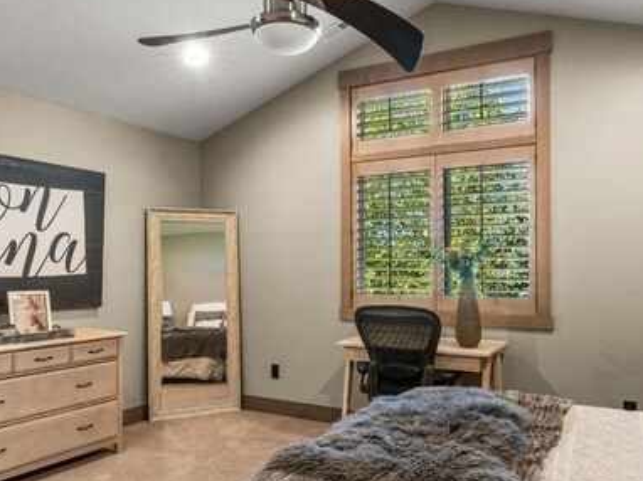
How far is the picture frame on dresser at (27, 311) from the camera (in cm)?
334.0
